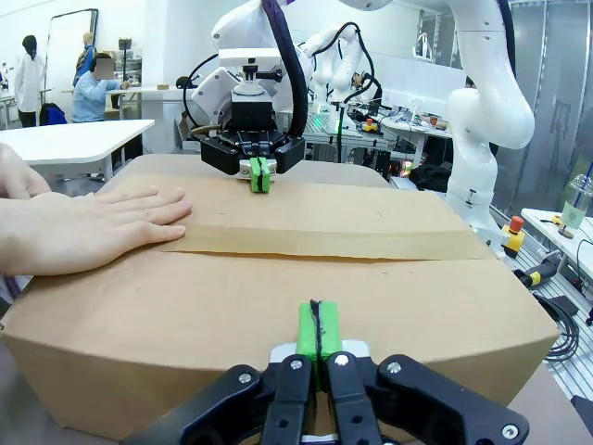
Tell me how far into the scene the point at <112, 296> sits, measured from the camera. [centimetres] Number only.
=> 17.3
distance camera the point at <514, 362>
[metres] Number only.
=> 0.168
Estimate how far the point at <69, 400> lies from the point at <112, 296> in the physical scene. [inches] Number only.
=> 3.0
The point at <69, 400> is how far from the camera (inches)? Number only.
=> 6.0
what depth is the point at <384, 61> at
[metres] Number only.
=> 2.121
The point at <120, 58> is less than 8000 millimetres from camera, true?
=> Yep.
